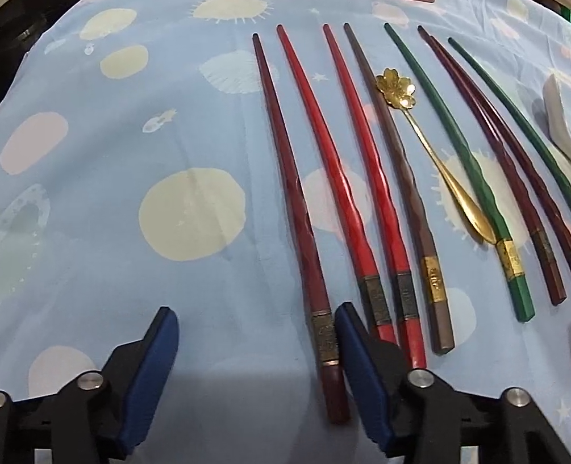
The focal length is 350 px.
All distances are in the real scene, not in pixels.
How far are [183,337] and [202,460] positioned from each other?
4.5 centimetres

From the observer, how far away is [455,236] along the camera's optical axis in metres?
0.149

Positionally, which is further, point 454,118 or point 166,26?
point 166,26

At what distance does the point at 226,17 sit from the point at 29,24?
0.410 metres

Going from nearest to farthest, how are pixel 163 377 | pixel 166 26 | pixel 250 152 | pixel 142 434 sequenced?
pixel 142 434 → pixel 163 377 → pixel 250 152 → pixel 166 26

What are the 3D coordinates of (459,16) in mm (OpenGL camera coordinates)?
(188, 221, -281)

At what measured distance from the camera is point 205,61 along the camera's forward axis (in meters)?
0.200

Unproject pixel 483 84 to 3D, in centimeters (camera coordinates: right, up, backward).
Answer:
(15.3, 10.9, -21.8)

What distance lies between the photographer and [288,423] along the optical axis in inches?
4.14

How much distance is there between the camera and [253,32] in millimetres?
222

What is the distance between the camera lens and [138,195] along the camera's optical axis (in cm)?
14.7

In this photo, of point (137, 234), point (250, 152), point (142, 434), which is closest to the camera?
point (142, 434)

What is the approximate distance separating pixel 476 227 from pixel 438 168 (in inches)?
1.52

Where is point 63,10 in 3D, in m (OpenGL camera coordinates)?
(-0.378, 0.387, -0.424)

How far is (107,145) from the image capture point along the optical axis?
16.0 cm

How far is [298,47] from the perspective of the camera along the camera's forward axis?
21.6 cm

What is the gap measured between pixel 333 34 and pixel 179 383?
0.801 feet

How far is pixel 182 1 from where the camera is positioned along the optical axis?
25.0 cm

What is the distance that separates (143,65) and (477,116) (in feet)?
0.724

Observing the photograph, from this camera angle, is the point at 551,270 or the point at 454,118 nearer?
the point at 551,270

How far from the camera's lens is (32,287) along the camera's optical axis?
117 mm

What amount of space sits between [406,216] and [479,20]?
1.002 ft
